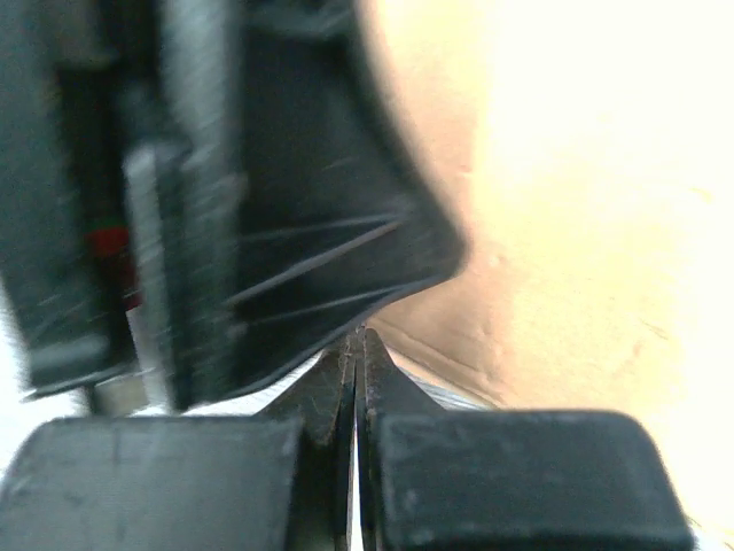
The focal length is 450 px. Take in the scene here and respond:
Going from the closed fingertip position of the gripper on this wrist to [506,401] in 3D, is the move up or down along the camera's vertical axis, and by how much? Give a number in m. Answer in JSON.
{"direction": "down", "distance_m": 0.018}

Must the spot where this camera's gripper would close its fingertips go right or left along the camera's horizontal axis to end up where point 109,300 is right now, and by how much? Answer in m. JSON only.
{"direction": "left", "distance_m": 0.034}

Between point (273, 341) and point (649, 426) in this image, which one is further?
point (649, 426)

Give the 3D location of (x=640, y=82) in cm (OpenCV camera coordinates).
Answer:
(8.4, -6.0, 13.4)

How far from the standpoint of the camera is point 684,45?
132 mm

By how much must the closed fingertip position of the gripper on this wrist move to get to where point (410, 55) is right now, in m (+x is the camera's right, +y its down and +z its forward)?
(0.019, -0.096, 0.007)

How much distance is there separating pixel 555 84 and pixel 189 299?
0.131m

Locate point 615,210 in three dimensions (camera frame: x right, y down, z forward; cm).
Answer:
(7.5, -2.1, 13.1)

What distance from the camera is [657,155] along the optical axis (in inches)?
5.11

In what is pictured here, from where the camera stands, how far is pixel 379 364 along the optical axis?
0.351ft

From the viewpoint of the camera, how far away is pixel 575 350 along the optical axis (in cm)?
13.0

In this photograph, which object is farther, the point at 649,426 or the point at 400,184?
the point at 649,426

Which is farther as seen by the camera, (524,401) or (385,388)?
(524,401)

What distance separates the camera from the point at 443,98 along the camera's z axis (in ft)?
0.494

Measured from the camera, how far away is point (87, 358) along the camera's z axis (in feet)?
0.210

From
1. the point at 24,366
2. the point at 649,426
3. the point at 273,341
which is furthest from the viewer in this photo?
the point at 649,426

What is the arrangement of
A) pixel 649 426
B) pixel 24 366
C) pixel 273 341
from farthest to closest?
pixel 649 426
pixel 273 341
pixel 24 366

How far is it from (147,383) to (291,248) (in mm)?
33

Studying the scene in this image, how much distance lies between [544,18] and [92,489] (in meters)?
0.170

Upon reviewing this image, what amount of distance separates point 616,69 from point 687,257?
61 millimetres

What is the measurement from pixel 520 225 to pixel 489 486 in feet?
0.390

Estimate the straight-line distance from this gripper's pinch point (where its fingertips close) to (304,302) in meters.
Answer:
0.058

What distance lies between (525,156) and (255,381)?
4.24 inches

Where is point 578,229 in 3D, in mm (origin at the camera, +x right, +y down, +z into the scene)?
(65, -15, 133)

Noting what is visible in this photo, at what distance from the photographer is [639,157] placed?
5.16 inches

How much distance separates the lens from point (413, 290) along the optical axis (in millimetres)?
120

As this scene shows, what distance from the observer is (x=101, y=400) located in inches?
2.67
